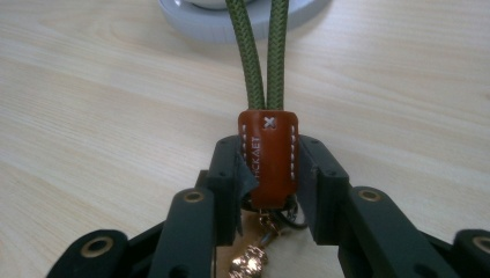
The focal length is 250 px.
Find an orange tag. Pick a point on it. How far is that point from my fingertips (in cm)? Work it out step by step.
Where the fingertips would meet: at (264, 153), depth ≈ 11.2 cm
Orange tag: at (267, 126), depth ≈ 8.0 cm
Forward = object depth - fingertip depth = 8.0 - 11.2 = -3.2 cm
Right of the fingertips ≈ -0.2 cm
Down from the fingertips ≈ -1.0 cm
Distance = √(forward² + right² + down²) = √((-3.2)² + (-0.2)² + (-1.0)²) = 3.4 cm
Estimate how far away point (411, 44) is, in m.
0.18
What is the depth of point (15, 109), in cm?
19.8
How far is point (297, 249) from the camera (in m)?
0.12
